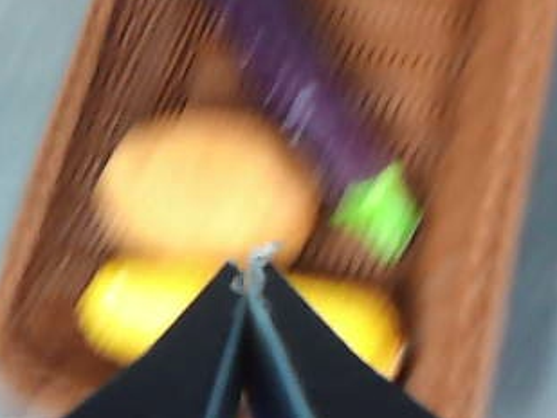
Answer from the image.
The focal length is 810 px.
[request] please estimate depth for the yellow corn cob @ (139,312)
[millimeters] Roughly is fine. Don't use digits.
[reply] three hundred thirty-three millimetres
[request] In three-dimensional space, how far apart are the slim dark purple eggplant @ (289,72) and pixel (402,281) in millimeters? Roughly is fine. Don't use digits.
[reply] one hundred three millimetres
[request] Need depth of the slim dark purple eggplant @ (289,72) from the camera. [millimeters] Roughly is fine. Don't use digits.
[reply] three hundred thirty-nine millimetres
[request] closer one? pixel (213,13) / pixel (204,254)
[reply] pixel (204,254)
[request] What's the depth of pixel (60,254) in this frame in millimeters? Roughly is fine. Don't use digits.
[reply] three hundred forty-nine millimetres
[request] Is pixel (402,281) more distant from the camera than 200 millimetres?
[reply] yes
